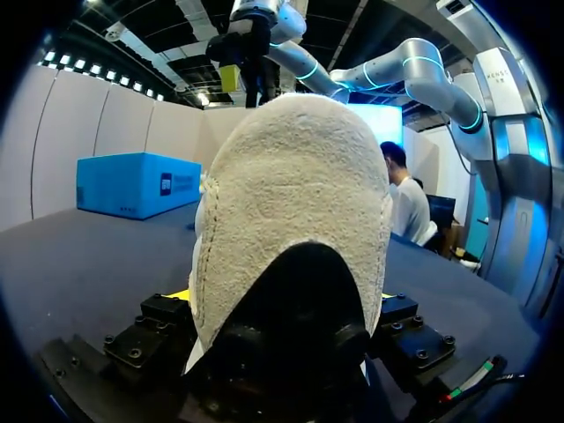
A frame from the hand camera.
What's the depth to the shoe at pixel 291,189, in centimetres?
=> 5.5 centimetres
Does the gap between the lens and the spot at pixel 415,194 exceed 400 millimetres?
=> yes
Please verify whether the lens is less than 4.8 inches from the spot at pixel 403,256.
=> no
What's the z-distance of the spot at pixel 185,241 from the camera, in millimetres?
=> 253 millimetres
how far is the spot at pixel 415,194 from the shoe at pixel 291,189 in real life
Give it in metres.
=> 1.047 metres
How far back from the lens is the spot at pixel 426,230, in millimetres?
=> 786 millimetres
